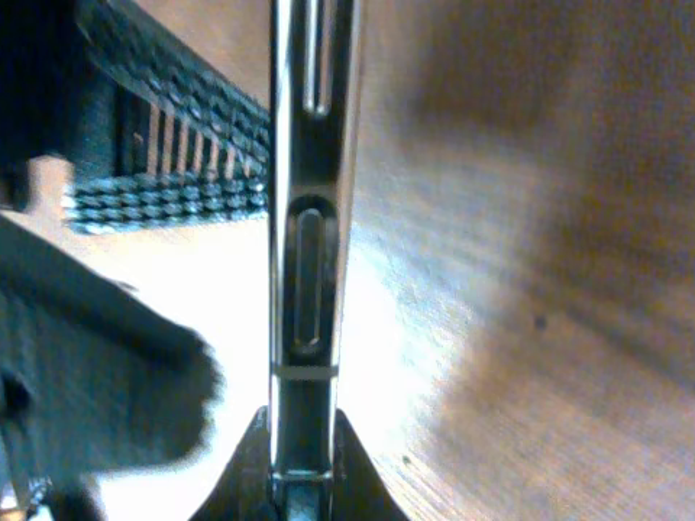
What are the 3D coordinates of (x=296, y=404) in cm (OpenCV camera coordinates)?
(-0.8, 2.1, 6.8)

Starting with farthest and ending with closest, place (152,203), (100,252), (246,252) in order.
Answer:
(100,252) → (246,252) → (152,203)

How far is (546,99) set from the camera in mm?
126

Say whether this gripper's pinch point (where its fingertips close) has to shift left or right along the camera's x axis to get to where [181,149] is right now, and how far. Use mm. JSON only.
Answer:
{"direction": "left", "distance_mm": 37}

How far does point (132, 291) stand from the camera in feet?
0.958

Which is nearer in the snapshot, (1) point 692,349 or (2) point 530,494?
(1) point 692,349

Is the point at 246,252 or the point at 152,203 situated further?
the point at 246,252

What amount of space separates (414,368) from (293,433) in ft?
0.295

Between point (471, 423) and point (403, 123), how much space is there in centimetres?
9.5

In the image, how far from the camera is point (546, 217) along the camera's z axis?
4.98 inches

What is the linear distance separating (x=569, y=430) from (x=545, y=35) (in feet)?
0.334

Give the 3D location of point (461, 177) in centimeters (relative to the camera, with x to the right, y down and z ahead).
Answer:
(3.3, -2.5, 14.2)

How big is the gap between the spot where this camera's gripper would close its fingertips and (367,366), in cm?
7.4

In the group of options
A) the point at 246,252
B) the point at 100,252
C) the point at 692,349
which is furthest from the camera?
the point at 100,252

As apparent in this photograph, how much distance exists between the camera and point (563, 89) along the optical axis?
0.123m

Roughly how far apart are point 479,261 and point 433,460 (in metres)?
0.065

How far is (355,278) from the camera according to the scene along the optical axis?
16.9 centimetres

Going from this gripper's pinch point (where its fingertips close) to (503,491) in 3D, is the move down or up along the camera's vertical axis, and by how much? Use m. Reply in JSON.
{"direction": "down", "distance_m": 0.031}

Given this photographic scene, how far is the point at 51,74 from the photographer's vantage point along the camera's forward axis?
118 mm

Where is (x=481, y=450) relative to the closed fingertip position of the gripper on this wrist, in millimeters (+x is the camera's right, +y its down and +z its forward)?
(46, 21, 45)

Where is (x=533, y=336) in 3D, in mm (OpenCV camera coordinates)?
(49, 20, 129)

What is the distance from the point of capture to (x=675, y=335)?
109 millimetres

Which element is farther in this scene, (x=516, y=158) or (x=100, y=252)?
(x=100, y=252)

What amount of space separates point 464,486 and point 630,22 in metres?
0.130

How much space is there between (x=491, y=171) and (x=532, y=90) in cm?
2.3

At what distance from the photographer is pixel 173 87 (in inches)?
4.65

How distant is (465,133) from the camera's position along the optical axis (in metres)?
0.141
